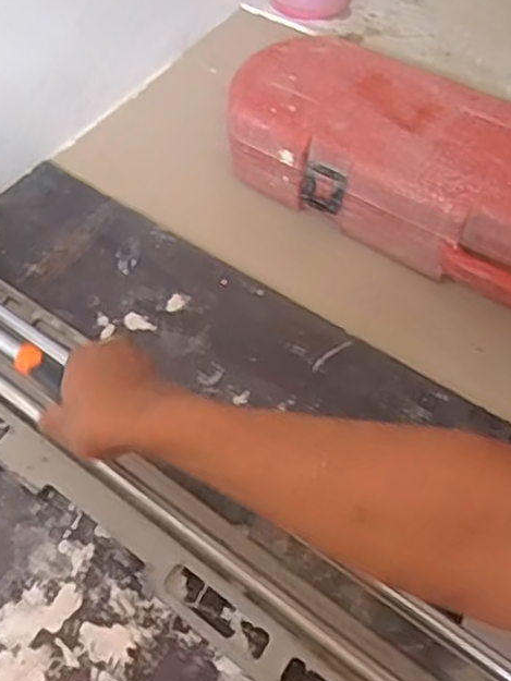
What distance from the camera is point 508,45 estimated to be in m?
1.041

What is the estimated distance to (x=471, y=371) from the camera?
0.805 m

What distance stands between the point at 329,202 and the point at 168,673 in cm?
49.9

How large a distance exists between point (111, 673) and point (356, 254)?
498 millimetres

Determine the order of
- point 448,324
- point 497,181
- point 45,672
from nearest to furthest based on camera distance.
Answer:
point 45,672, point 497,181, point 448,324

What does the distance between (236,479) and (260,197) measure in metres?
0.501

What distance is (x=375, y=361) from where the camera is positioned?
73.1 centimetres

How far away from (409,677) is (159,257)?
0.477 m

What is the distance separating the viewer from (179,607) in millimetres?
595

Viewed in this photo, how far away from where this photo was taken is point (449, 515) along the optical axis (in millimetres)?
381

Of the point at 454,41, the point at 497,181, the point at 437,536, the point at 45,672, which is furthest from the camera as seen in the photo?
the point at 454,41

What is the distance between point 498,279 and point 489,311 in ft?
0.255

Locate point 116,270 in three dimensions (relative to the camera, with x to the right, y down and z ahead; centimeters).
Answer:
(-16.5, -8.4, 79.6)

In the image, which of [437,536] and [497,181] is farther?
[497,181]

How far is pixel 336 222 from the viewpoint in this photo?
819mm

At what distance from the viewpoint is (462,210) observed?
69.6 centimetres

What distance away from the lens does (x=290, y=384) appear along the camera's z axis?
28.79 inches

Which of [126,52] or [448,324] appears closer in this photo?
[448,324]

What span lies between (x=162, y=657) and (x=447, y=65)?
86.8cm

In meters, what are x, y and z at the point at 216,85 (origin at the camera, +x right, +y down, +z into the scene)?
(-0.059, -0.393, 1.010)

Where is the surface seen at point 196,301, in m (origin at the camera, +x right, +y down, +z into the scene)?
(-0.067, -0.046, 0.774)

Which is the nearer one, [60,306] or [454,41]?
[60,306]

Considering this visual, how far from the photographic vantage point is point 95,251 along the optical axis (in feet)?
2.664
